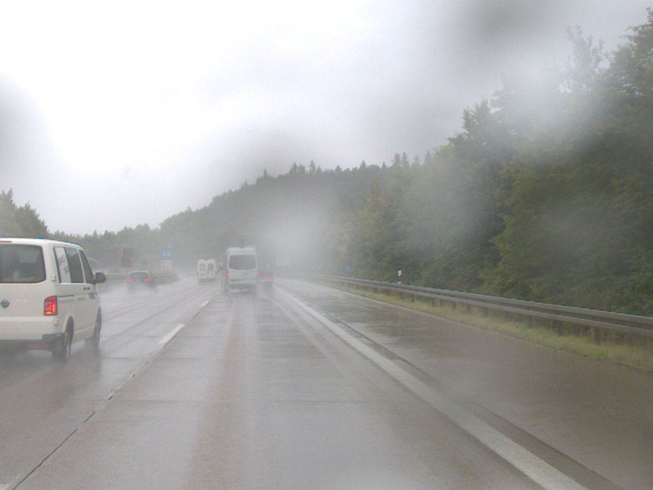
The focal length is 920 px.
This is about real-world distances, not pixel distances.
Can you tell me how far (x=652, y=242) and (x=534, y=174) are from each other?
390 inches

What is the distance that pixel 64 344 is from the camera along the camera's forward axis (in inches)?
542

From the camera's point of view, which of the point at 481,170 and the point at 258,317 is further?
the point at 258,317

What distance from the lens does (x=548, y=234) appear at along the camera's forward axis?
3450 centimetres

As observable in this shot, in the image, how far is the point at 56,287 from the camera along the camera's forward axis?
1280cm

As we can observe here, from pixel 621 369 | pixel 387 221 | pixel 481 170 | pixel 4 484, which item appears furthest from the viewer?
pixel 387 221

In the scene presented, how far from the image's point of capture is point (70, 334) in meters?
14.3

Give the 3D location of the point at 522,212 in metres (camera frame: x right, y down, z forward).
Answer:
(7.24, -1.13, 35.04)

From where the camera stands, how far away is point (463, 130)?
152ft

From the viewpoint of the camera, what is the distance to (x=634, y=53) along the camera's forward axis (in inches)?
1138

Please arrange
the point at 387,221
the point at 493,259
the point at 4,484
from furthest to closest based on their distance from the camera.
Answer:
the point at 387,221, the point at 493,259, the point at 4,484

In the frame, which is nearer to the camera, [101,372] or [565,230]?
[101,372]

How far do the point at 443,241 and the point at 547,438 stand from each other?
147 feet

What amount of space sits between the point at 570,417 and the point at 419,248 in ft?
164

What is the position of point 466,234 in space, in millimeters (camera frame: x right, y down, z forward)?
(6833, -496, 46172)

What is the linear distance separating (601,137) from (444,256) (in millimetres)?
23788

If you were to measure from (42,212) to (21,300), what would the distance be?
1.22 metres

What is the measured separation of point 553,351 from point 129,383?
9936 mm

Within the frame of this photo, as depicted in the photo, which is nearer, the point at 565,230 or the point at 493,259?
the point at 565,230

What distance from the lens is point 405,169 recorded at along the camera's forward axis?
219 ft

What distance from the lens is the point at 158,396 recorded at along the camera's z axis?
10607mm

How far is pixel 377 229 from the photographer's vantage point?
70.6 metres

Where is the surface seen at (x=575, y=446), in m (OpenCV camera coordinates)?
(2.10, 1.63, 7.98)
